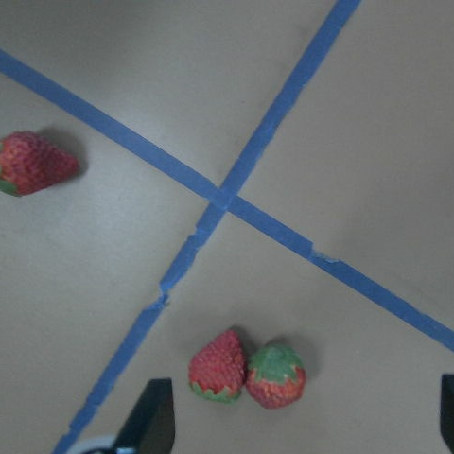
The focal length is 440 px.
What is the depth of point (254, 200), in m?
0.230
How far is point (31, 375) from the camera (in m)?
0.257
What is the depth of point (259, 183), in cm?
22.8
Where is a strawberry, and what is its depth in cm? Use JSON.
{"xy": [26, 163], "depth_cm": 20.4}
